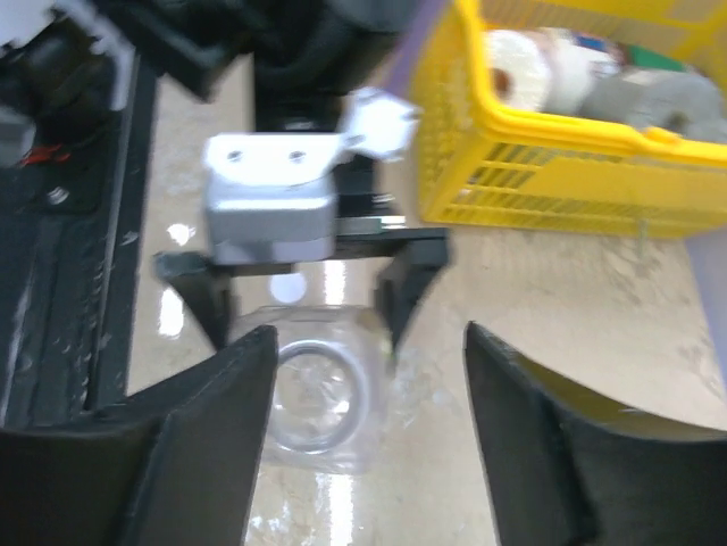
At what distance from the camera does pixel (427, 61) appear? Answer in inches. Round it. Just the number.
20
Kindly provide the distance between pixel (236, 142) and pixel (493, 174). Answer in inches. Round it. Just the number.
12
Estimate, in the real 3D scene, the distance from pixel (571, 159) to pixel (337, 416). Answer in inches. Round it. Just the number.
12
Quick one: depth of pixel (236, 142)? Answer in inches. Round it. Just the number.
6
distance camera pixel (571, 159)
Answer in inches. Round it. Just the number.
15
